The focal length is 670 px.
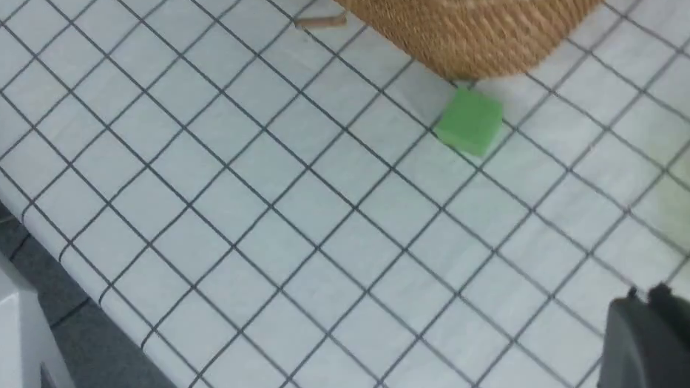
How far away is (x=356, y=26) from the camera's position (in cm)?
52.9

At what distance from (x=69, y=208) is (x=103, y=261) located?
2.12 inches

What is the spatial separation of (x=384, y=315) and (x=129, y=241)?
0.203m

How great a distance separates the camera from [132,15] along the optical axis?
571 millimetres

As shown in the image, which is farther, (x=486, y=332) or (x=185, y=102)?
(x=185, y=102)

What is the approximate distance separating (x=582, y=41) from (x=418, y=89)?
0.416 feet

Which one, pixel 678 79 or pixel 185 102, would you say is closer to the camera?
pixel 678 79

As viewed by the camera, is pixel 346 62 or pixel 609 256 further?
pixel 346 62

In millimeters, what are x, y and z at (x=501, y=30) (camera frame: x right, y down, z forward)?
(98, -102, 414)

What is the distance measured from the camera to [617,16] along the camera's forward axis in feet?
1.614

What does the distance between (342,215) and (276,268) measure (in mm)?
61

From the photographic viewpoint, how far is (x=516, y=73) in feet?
1.617

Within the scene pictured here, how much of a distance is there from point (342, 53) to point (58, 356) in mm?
357

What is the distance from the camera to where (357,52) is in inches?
20.58

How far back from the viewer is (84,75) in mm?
565

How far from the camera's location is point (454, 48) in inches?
17.25

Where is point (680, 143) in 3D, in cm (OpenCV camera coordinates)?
(23.4, -3.6, 45.7)

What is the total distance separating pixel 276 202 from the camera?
0.505 m

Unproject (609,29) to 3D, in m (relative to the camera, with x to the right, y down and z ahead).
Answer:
(0.197, -0.123, 0.490)

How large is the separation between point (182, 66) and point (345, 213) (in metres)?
0.185

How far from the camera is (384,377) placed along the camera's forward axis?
1.501 ft
